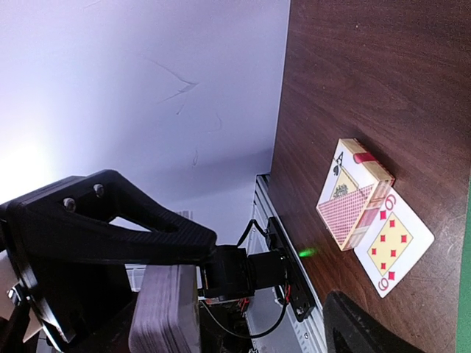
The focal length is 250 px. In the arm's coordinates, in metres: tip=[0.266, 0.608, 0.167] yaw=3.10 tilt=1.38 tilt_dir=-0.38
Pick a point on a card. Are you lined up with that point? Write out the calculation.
Card: at (398, 238)
Where the gripper would land, going straight down: (453, 248)
Gap right in the image ≈ -0.056 m
Gap up in the image ≈ -0.007 m (as if seen from straight overhead; perspective puts the point's pixel above the landing spot)
Image right, in the arm's axes = (cos(yaw), sin(yaw)) = (cos(3.10), sin(3.10)) = (-0.999, 0.042)
Image up, in the arm's axes = (-sin(yaw), cos(yaw)) = (-0.042, -0.999)
Move = gap right × image right + gap up × image up = -0.056 × (-0.999, 0.042) + (-0.007) × (-0.042, -0.999) = (0.056, 0.005) m
Target = tip + move = (0.266, 0.608) + (0.056, 0.005) = (0.322, 0.613) m
Length of the move = √(0.056² + 0.005²) = 0.056 m
Lined up (within 0.02 m)? 0.056 ≥ 0.02, so no
